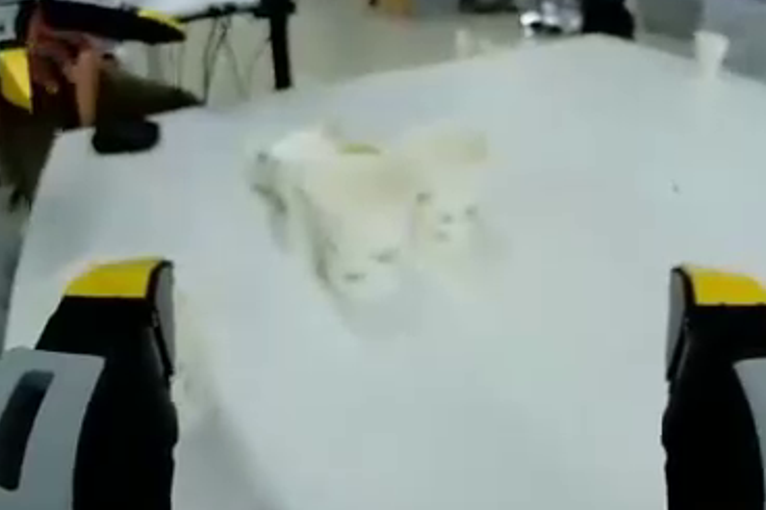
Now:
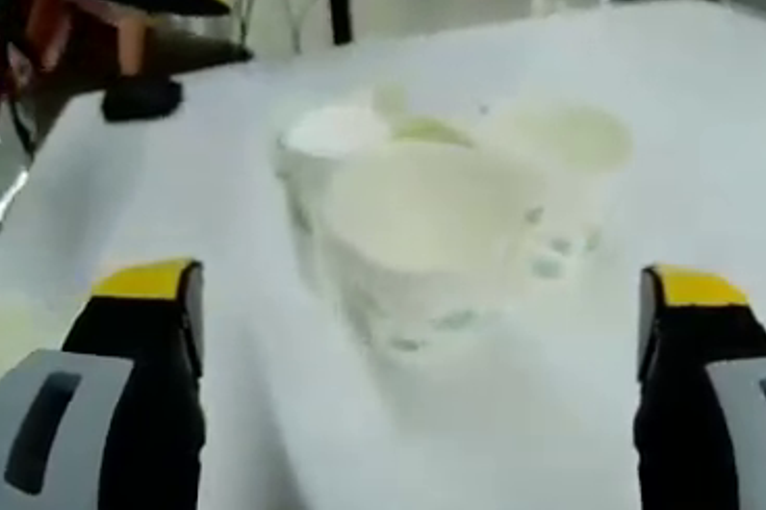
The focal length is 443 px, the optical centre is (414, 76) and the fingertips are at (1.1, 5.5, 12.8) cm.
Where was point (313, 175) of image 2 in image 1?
[284, 192]
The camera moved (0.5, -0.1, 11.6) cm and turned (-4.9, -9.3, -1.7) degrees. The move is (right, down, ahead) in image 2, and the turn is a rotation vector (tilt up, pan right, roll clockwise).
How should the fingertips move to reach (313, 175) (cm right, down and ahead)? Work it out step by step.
In image 1: (284, 192)
Lens distortion: too large to triangulate
Depth by eye ≈ 19.0 cm
Right of the camera ≈ -4.5 cm
Down from the camera ≈ 4.4 cm
Offset = (right, down, depth) - fingertips = (-4.5, 4.4, 19.0) - (1.1, 5.5, 12.8) = (-5.6, -1.1, 6.2) cm
Would closing now pinch that exact spot? no
